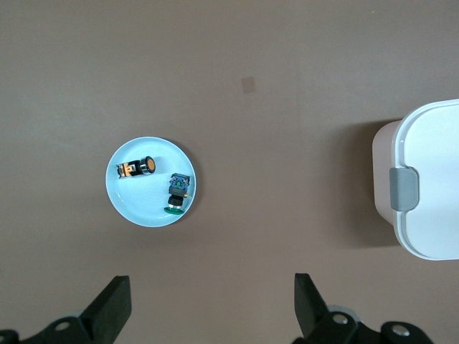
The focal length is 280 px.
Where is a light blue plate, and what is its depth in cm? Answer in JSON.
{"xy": [139, 197], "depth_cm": 58.4}
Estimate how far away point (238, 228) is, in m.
0.584
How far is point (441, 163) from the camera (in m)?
0.392
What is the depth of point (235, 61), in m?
0.536
